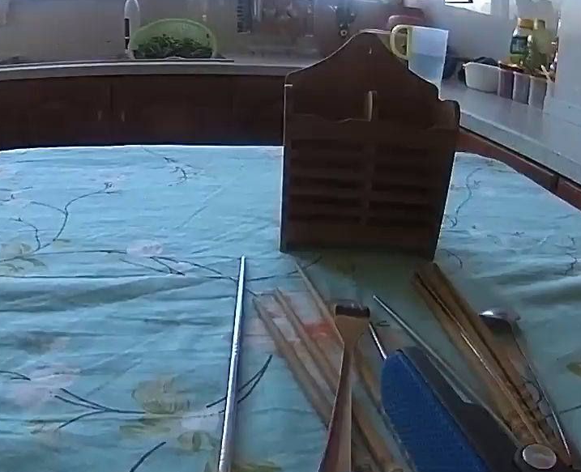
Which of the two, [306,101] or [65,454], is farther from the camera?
[306,101]

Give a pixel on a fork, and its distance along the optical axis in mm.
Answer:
(342, 397), 314 mm

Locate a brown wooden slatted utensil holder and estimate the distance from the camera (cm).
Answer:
[365, 162], 45.8 cm

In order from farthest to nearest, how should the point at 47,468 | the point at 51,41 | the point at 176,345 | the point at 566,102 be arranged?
1. the point at 51,41
2. the point at 566,102
3. the point at 176,345
4. the point at 47,468

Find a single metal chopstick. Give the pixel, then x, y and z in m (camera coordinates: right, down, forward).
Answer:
(232, 372), at (-0.035, 0.089, 0.326)

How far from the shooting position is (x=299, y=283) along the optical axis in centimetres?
45.3

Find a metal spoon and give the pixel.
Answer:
(499, 319)

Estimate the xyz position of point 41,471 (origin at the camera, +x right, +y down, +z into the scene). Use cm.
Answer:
(-12.5, 12.9, 22.9)

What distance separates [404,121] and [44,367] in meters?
0.365

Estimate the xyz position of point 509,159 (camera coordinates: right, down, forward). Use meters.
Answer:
(0.422, -0.135, 0.908)

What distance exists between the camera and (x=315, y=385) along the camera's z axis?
329 mm

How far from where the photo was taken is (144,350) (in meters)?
0.349

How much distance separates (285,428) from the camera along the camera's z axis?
28.8 centimetres

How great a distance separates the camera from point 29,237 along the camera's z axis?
0.483 metres

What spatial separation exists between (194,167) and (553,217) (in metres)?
0.519

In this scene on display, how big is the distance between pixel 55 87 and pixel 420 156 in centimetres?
115.8

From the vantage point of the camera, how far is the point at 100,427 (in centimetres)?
26.9

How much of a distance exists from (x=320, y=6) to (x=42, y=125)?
1.016 meters

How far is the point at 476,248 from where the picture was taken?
0.548m

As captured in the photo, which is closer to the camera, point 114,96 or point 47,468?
point 47,468

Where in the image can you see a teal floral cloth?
(49, 304)

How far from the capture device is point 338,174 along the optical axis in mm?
465

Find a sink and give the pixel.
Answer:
(34, 62)
